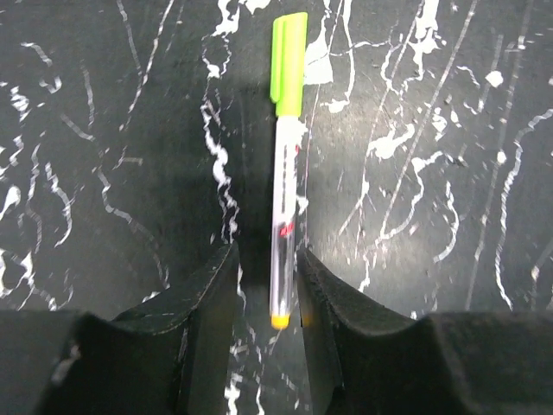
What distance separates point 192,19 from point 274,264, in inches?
4.5

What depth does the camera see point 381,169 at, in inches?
6.3

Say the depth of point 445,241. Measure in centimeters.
16.8

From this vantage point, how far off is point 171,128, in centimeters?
15.4

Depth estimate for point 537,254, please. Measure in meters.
0.170

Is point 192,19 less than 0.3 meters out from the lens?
yes

